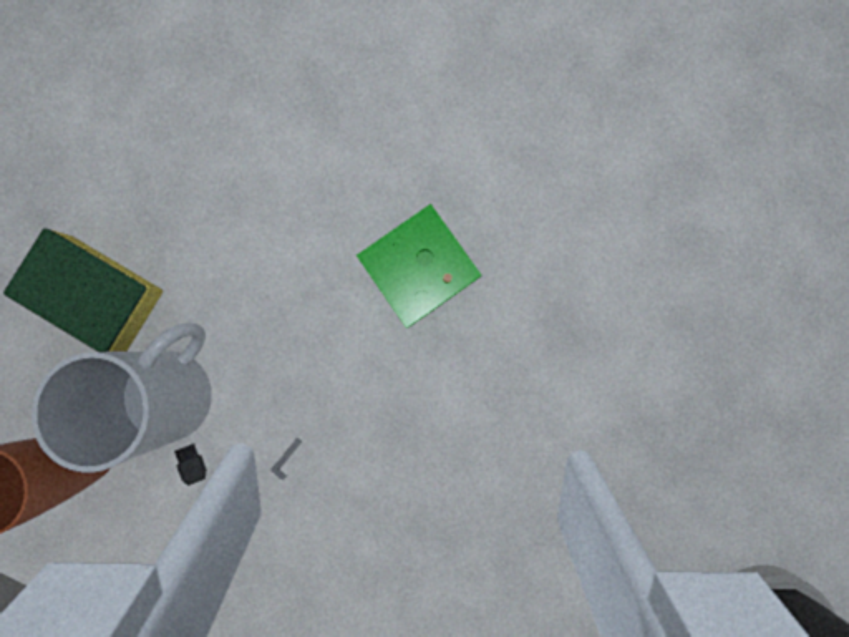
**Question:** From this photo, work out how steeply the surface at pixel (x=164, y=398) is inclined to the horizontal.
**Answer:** around 90 degrees

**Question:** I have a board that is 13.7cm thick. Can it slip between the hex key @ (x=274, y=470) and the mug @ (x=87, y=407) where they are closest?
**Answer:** no

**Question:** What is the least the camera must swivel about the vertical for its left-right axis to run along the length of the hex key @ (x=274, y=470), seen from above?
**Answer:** around 51 degrees

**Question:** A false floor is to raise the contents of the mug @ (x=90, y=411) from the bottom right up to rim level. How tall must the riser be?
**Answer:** around 8.2cm

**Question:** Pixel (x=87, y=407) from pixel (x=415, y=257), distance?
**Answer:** around 27.5cm

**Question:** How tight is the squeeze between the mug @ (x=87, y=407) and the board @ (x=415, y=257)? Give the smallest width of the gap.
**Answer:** around 13.1cm

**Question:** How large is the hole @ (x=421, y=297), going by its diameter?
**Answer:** around 1.2cm

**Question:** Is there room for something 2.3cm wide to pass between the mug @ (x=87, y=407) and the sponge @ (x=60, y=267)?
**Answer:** no

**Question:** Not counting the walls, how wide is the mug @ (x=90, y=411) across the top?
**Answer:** around 7.1cm

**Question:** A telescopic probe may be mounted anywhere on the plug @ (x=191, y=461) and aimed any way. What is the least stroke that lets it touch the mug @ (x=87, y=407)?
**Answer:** around 0.7cm

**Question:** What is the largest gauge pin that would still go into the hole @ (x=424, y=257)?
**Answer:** around 1.5cm

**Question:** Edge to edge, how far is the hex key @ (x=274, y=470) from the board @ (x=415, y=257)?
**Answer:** around 12.9cm

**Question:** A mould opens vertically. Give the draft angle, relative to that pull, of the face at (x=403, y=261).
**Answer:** around 90 degrees

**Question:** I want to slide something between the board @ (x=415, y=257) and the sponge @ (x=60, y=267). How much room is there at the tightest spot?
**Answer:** around 16.9cm

